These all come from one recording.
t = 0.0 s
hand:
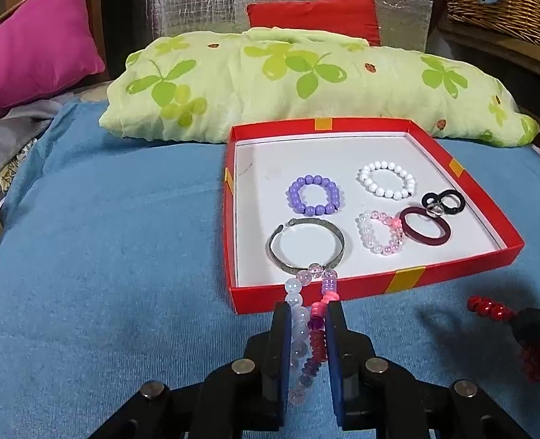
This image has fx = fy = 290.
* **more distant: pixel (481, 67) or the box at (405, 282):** pixel (481, 67)
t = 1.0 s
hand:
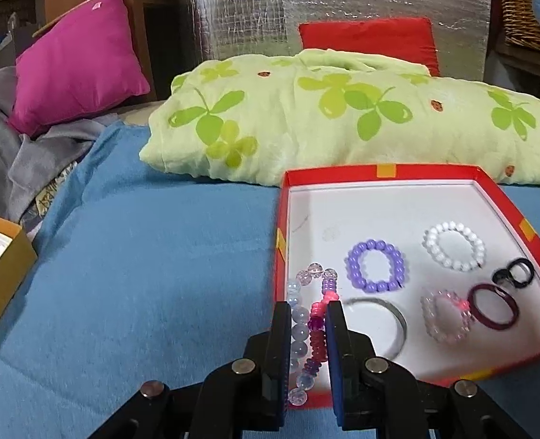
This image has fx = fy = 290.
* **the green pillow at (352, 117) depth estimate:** 342 millimetres
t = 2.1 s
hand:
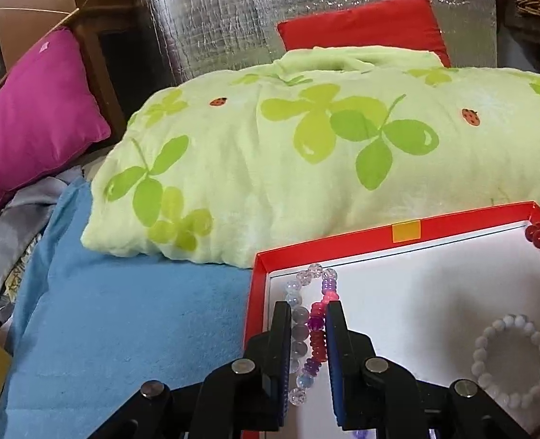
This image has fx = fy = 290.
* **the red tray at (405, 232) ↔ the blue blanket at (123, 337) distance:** 277 millimetres
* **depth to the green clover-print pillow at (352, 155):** 225 millimetres
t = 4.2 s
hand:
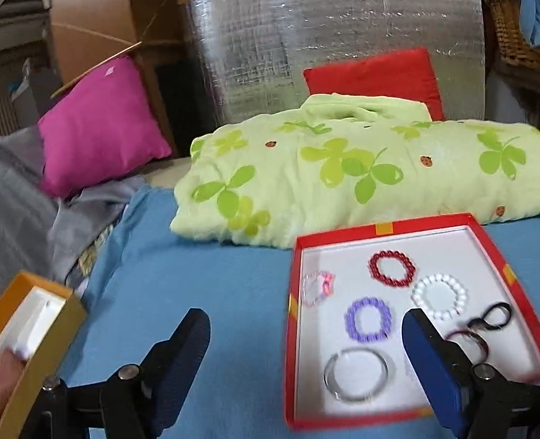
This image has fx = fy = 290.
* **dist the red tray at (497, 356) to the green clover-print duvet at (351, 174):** 303 millimetres
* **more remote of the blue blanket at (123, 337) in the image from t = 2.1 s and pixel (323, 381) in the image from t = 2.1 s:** the blue blanket at (123, 337) in the image from t = 2.1 s
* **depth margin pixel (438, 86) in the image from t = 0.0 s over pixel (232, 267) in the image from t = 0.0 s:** 156 millimetres
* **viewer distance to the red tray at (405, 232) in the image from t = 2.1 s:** 222 millimetres
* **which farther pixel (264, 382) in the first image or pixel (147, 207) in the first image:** pixel (147, 207) in the first image
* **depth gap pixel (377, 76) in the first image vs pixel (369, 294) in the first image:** 176 millimetres
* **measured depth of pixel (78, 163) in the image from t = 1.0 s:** 499 millimetres
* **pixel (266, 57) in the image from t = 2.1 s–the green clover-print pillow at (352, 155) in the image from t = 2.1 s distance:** 659 millimetres
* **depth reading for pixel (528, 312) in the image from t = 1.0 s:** 173 millimetres
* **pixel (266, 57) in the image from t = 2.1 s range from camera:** 738 millimetres
